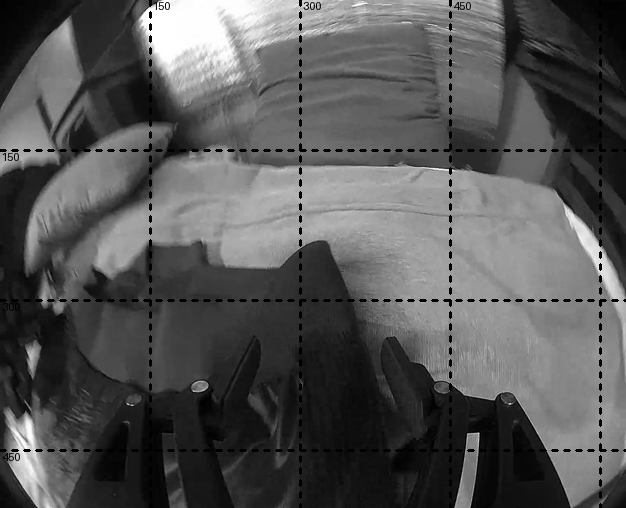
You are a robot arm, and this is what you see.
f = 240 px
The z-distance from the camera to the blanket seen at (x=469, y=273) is 0.186m.
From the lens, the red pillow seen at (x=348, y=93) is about 0.332m away.
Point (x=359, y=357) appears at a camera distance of 0.133m.
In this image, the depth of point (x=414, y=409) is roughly 0.071m.
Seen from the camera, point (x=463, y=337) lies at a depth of 0.154m.
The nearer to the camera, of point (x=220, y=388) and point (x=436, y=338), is point (x=220, y=388).
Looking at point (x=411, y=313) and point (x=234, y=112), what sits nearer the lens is point (x=411, y=313).
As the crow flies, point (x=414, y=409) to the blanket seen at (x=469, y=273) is 0.162m.
